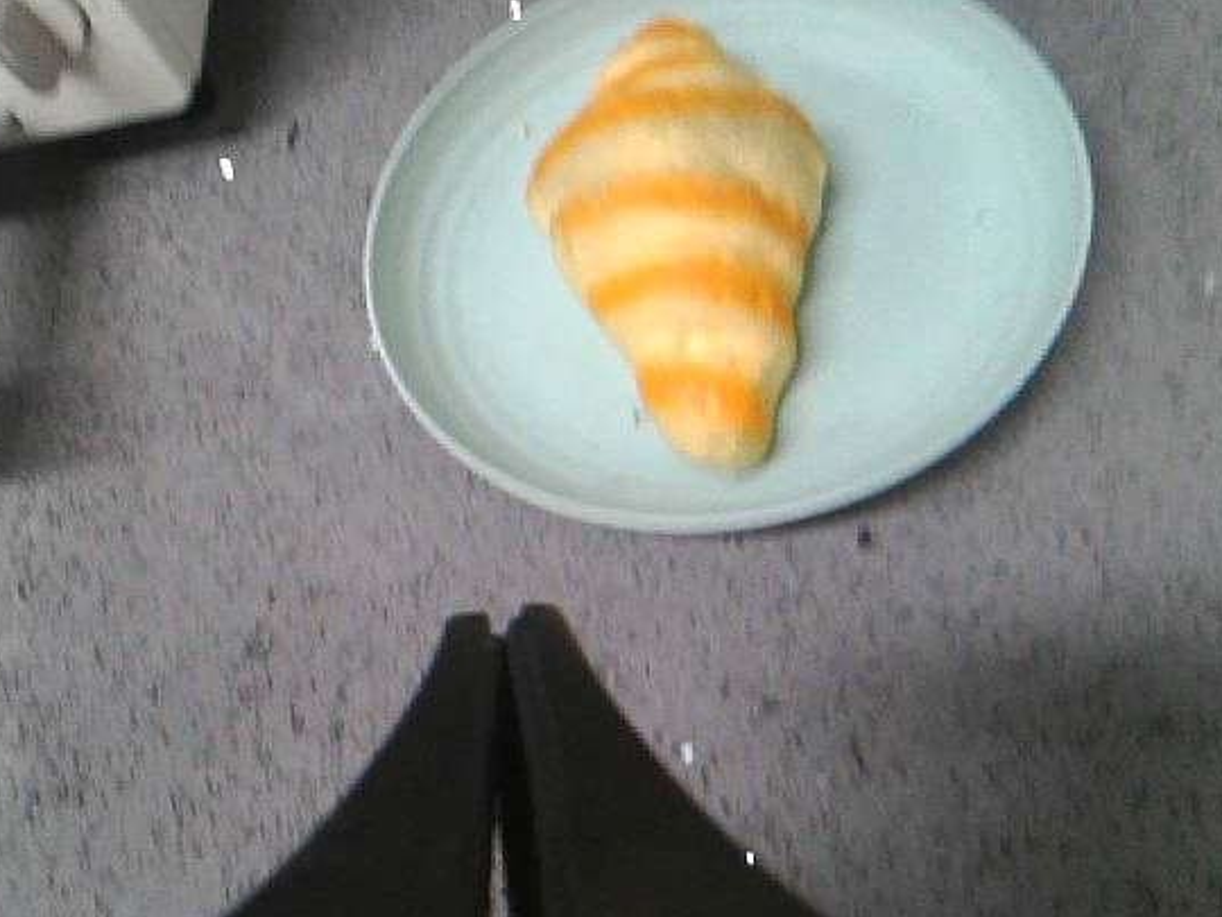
[request] Splitting the photo down the middle, which half would be wrong to throw away if the part of the pale green plate at (949,259) is needed, left or right?
a: right b: left
[reply] a
[request] Would turning the camera left reduce the error in centring the pale green plate at (949,259)?
a: no b: yes
[reply] a
